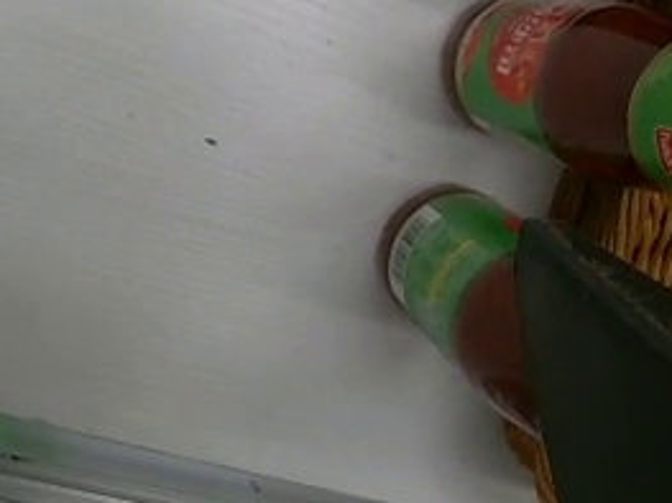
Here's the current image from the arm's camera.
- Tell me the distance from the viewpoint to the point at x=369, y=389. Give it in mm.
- Close to 399 millimetres.
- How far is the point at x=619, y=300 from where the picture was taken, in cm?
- 11.0 centimetres from the camera.
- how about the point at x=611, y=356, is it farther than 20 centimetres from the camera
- no
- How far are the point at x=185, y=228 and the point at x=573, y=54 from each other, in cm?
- Roughly 15.5 centimetres in a straight line.
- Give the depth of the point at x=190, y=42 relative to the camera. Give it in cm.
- Estimated at 34.5 centimetres.
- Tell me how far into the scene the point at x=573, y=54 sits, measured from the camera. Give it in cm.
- Its depth is about 28.0 centimetres.
